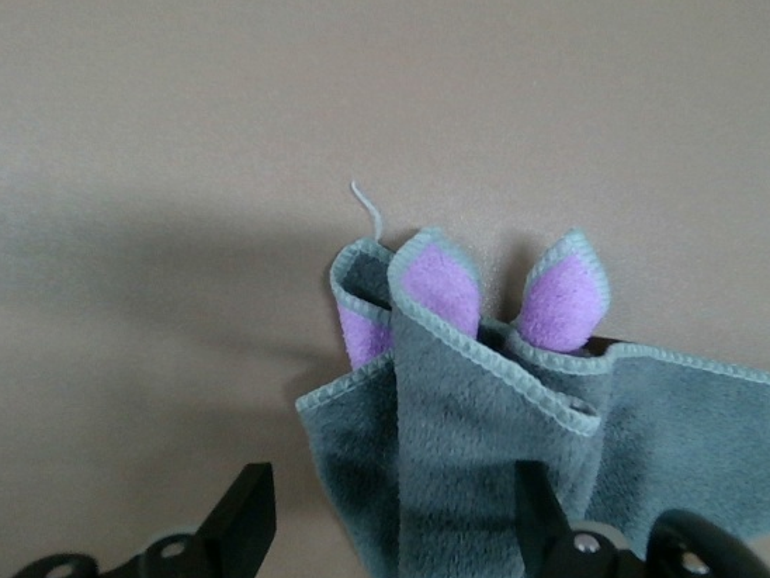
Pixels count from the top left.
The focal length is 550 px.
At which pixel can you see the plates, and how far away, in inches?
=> can't see any plates
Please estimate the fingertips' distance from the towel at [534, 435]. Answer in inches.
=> 1.9
